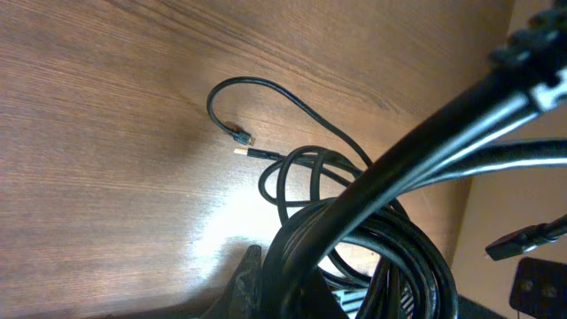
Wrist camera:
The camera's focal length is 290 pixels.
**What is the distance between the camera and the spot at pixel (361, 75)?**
about 468 mm

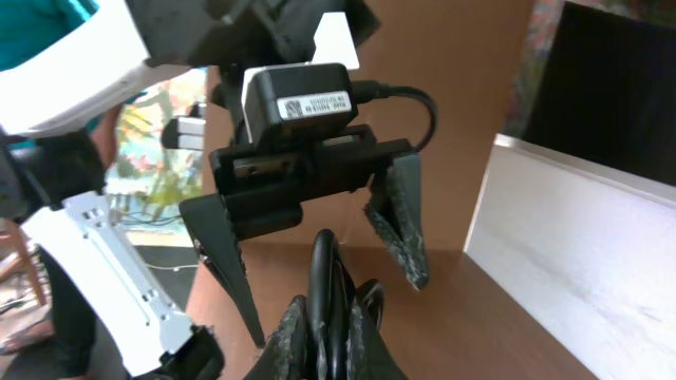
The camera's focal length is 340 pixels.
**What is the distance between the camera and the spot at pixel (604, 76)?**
about 988 mm

